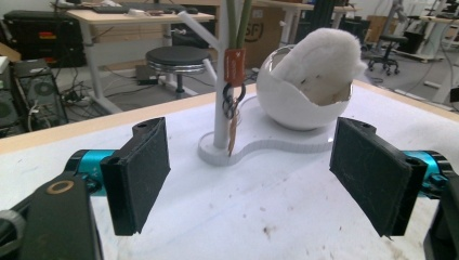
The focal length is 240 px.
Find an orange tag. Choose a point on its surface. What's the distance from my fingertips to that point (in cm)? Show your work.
Where the fingertips would meet: at (249, 145), depth: about 11.4 cm
Orange tag: at (235, 54), depth: about 22.3 cm
Ahead = object depth - fingertip depth = 22.3 - 11.4 = 10.9 cm
Right of the fingertips: about -0.4 cm
Down from the fingertips: about -7.9 cm
Total distance = sqrt(ahead^2 + right^2 + down^2) = sqrt(10.9^2 + (-0.4)^2 + (-7.9)^2) = 13.5 cm
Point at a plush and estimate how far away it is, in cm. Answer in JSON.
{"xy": [320, 66], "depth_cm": 30.0}
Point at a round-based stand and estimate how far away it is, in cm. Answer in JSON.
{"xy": [262, 134], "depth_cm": 33.2}
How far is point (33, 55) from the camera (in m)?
2.143
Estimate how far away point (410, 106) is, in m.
0.508
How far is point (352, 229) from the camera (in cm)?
22.5
